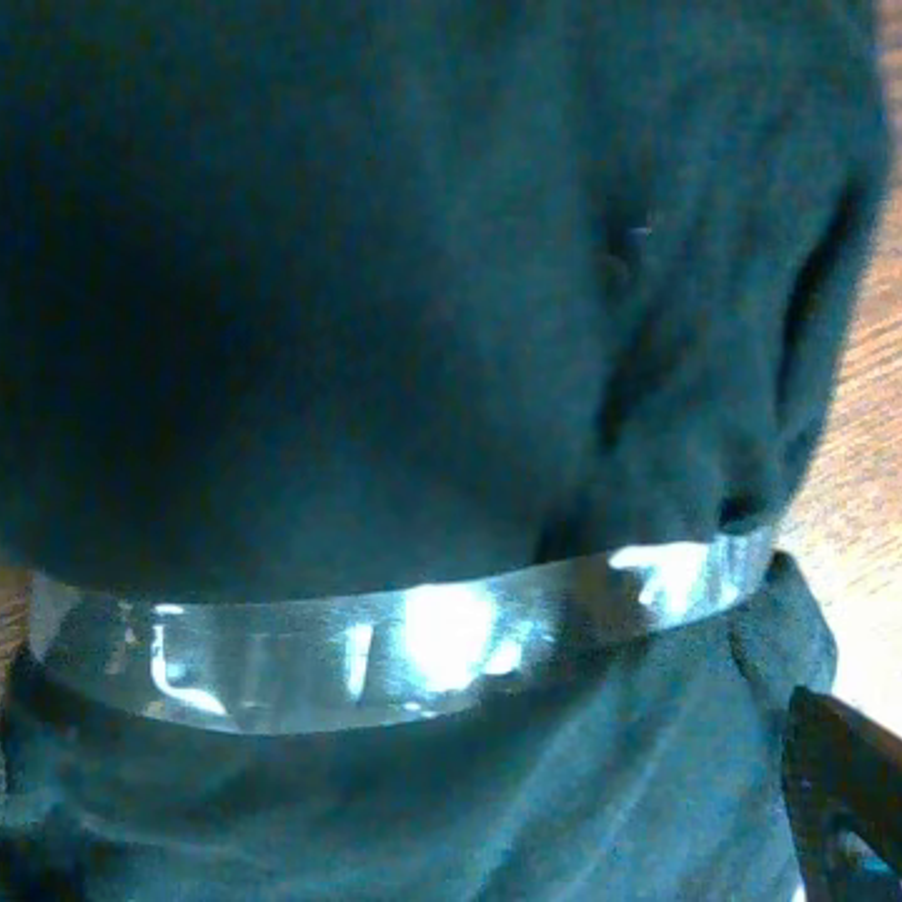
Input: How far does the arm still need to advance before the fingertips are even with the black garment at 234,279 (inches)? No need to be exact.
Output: 1 inch
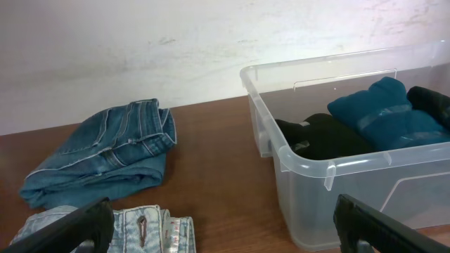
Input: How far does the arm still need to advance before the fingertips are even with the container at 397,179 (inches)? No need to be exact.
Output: 3 inches
